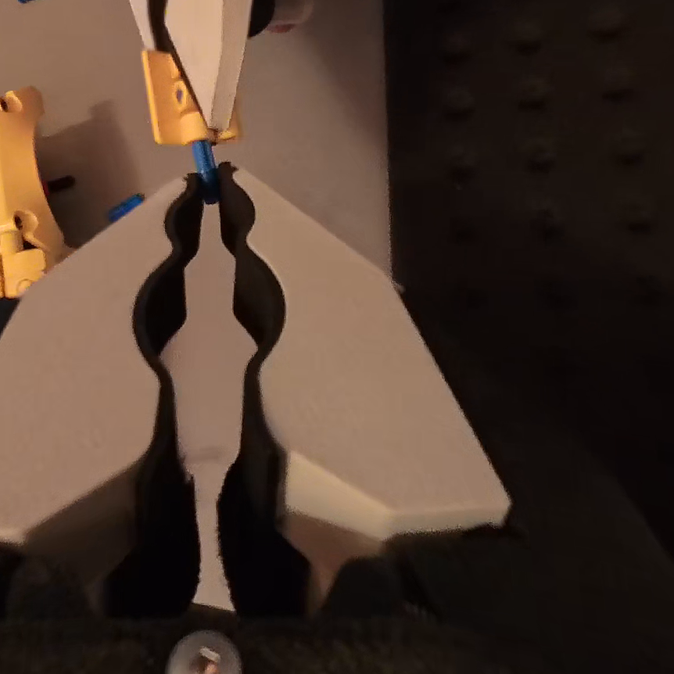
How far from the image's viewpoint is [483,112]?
0.21 metres

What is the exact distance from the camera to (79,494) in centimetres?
6.6

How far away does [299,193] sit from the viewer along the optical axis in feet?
0.78

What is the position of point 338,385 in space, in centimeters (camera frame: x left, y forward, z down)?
(0.1, 8.4, 0.5)

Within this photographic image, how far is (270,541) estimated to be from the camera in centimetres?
22.5

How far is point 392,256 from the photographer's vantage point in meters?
0.23

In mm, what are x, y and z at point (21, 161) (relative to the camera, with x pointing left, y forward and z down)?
(115, 204, -64)

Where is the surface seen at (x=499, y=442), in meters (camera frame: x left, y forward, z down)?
(-0.017, 0.081, 0.011)

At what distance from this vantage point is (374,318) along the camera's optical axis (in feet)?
0.31

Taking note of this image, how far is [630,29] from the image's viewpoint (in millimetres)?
209

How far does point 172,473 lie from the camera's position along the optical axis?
0.761 feet

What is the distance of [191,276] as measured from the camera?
0.784ft
